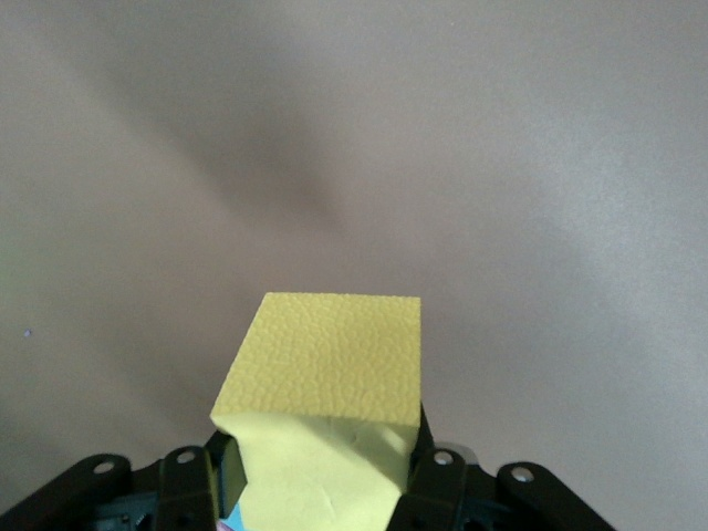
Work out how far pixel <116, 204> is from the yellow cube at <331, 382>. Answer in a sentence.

A straight line from pixel <116, 204> to the yellow cube at <331, 382> would be 27.0 centimeters long.

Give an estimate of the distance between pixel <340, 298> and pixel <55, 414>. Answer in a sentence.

The actual distance between pixel <340, 298> and pixel <55, 414> is close to 43.8 centimeters.

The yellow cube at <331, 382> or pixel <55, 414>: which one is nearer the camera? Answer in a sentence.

Comparing the yellow cube at <331, 382> and pixel <55, 414>, the smaller distance from the camera belongs to the yellow cube at <331, 382>.

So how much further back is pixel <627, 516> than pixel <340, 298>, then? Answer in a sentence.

The depth gap between pixel <340, 298> and the farther pixel <627, 516> is 23.9 centimeters.

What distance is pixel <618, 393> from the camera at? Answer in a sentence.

The camera depth at pixel <618, 393> is 33.6 centimeters.

